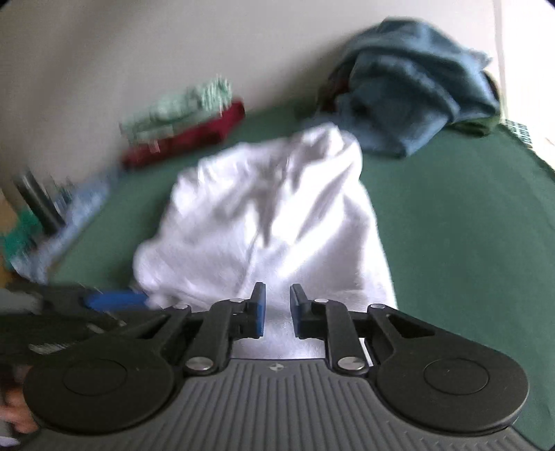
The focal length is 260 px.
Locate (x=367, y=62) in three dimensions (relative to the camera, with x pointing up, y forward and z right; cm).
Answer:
(26.0, 33.2, 14.4)

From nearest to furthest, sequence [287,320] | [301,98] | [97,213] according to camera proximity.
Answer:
1. [287,320]
2. [97,213]
3. [301,98]

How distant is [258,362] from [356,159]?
230mm

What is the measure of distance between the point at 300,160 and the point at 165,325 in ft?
0.74

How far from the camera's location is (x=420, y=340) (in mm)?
60

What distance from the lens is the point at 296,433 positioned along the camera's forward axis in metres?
0.04

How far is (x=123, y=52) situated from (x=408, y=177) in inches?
29.93

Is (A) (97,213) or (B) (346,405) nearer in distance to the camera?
(B) (346,405)

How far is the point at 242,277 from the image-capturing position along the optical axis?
0.565 feet

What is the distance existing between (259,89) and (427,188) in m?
0.49

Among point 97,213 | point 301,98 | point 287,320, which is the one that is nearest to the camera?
point 287,320

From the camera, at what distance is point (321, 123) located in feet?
1.22

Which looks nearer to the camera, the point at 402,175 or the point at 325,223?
the point at 325,223

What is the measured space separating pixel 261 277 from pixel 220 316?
3.48 inches

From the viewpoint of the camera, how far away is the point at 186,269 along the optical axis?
0.627 feet

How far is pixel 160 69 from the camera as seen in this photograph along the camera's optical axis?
541 mm

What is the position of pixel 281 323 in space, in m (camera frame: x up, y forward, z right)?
(-0.051, 0.129, 0.003)

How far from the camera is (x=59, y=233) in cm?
45.9

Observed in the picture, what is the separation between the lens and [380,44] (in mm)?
323

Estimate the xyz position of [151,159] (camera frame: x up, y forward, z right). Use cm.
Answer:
(14.5, 50.3, -27.4)

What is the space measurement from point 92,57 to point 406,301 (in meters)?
0.92

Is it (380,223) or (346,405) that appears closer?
(346,405)

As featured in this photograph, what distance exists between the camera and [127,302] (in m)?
0.18
